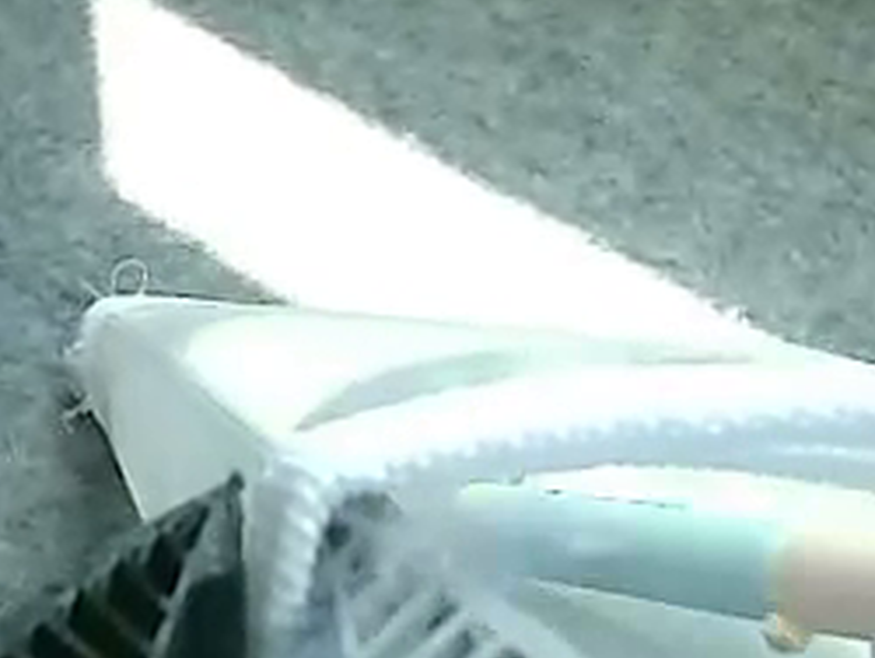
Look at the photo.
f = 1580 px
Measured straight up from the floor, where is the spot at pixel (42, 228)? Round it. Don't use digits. zero centimetres
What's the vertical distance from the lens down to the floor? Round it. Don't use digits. twenty-eight centimetres
